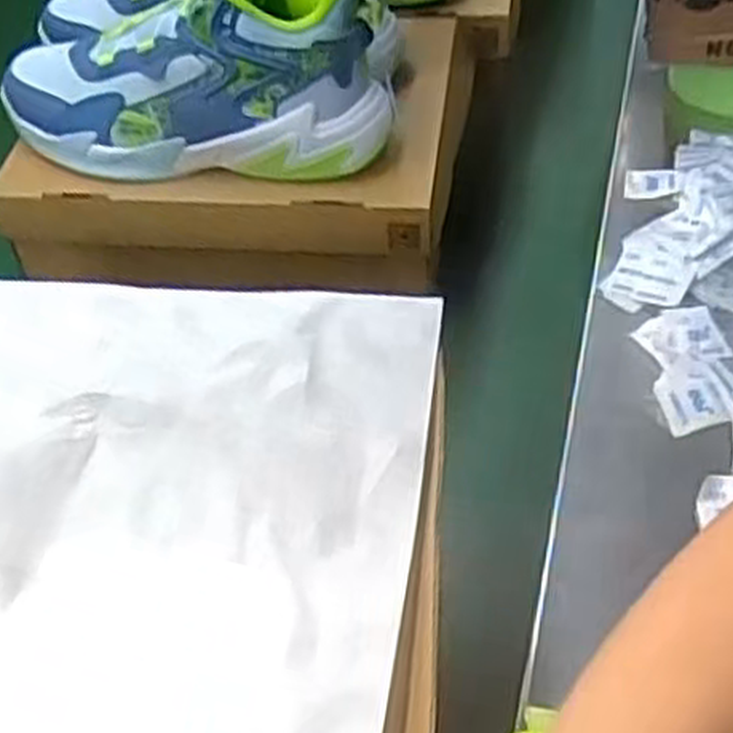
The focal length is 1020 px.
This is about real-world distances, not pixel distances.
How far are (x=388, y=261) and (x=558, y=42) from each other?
472 millimetres

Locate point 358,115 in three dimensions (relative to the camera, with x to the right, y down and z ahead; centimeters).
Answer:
(-0.5, -16.9, 68.6)

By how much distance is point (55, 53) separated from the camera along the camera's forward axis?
735 mm

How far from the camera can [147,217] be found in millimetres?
704

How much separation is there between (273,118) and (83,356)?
0.24m

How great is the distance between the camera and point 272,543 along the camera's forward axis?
472 millimetres

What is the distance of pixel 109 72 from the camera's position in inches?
27.10

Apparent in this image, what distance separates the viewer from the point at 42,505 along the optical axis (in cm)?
47.8

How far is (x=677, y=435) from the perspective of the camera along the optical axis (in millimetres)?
658

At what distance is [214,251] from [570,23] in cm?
55.3

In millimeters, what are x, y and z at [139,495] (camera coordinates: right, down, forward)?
(-106, 61, 478)

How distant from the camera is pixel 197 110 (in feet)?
2.22

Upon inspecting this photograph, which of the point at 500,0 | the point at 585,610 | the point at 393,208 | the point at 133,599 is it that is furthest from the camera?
the point at 500,0

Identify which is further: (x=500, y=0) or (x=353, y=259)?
(x=500, y=0)

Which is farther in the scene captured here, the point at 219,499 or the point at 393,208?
the point at 393,208

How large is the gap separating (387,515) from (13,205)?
0.40 m

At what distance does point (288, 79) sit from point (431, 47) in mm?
210

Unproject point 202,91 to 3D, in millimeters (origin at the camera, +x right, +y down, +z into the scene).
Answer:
(-109, -182, 667)

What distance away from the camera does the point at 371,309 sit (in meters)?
0.52

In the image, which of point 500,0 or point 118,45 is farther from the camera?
point 500,0

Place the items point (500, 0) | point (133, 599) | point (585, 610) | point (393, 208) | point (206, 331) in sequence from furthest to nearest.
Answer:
1. point (500, 0)
2. point (393, 208)
3. point (585, 610)
4. point (206, 331)
5. point (133, 599)

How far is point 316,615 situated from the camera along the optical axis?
0.45 meters

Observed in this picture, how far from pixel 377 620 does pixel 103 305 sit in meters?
0.22
